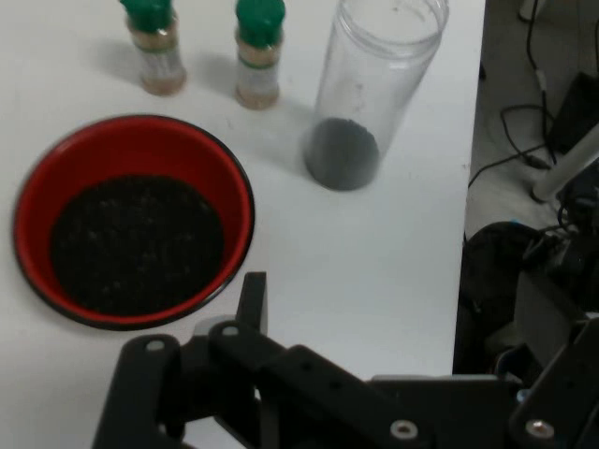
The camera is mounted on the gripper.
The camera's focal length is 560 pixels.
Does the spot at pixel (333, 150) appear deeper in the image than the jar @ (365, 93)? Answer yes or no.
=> yes
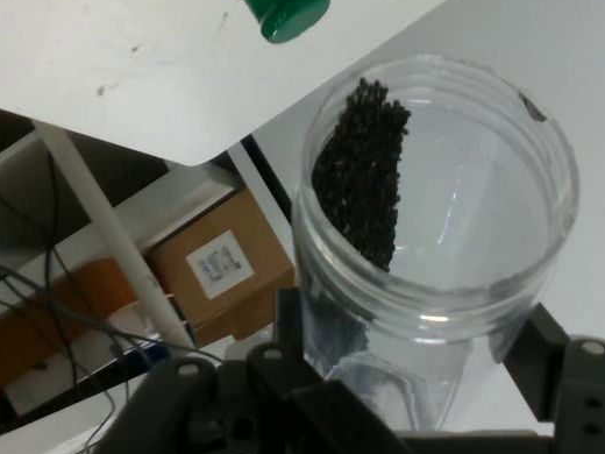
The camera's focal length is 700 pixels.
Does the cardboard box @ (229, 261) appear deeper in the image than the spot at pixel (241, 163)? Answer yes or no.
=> yes
